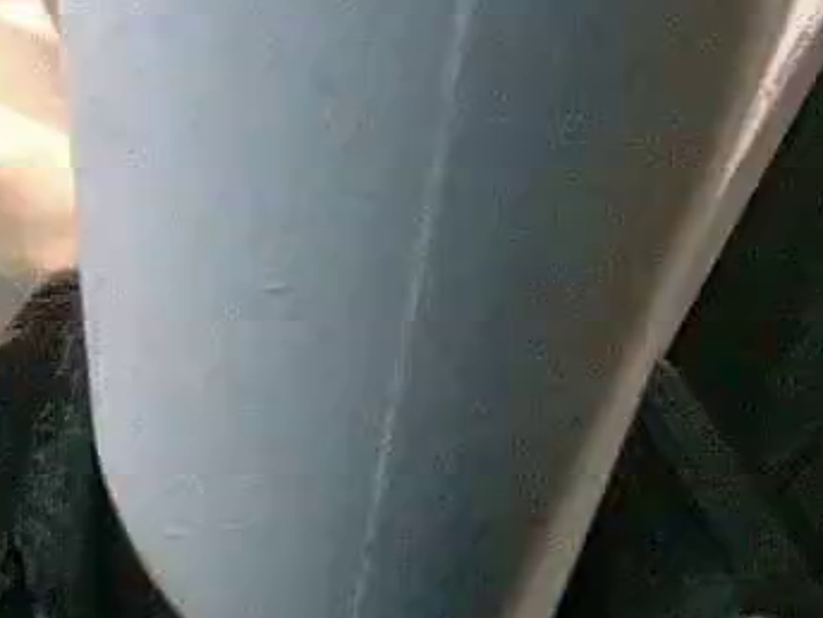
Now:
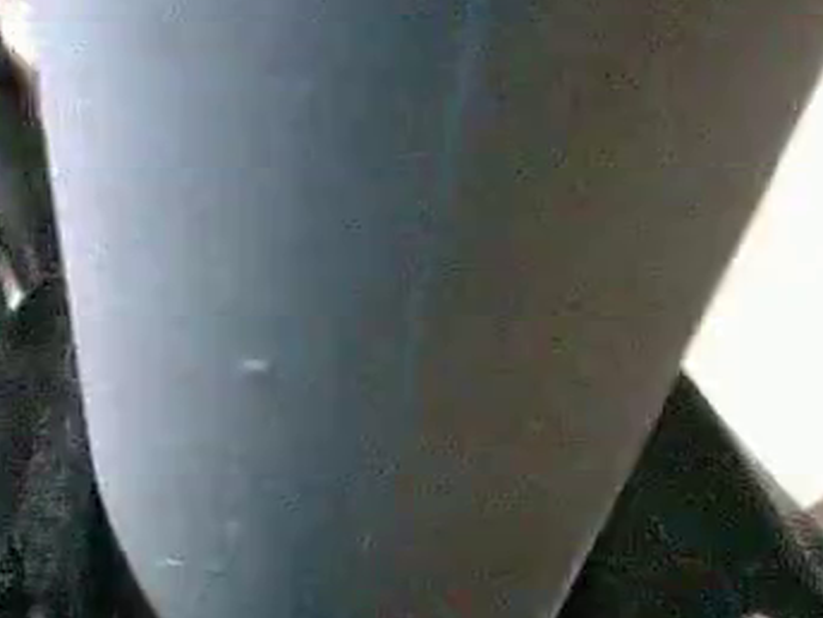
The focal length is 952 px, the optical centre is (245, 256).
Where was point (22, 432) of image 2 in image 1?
on the gripper
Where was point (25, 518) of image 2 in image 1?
on the gripper
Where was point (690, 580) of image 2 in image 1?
on the gripper
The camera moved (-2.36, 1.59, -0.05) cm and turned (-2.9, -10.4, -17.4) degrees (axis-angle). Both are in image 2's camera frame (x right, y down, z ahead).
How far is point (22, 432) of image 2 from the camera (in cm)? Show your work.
In image 1: it moves with the camera, so can't triangulate
Depth by eye ≈ 7.0 cm
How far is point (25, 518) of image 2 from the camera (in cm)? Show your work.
In image 1: it moves with the camera, so can't triangulate
Depth by eye ≈ 6.4 cm
